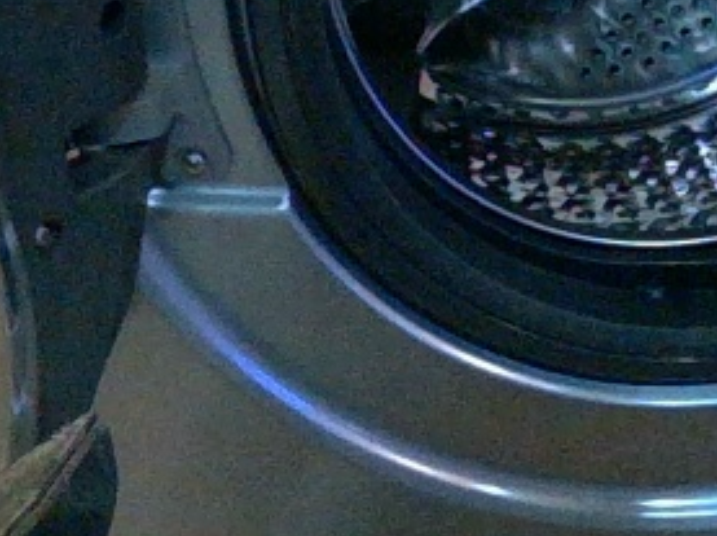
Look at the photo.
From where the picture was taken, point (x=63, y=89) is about 32.9cm away.
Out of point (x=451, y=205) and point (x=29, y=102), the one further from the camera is point (x=451, y=205).
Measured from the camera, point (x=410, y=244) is 44.2cm away.
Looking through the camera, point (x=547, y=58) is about 80.9cm away.
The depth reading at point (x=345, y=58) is 44.4cm.
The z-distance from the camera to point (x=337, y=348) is 46.4cm.
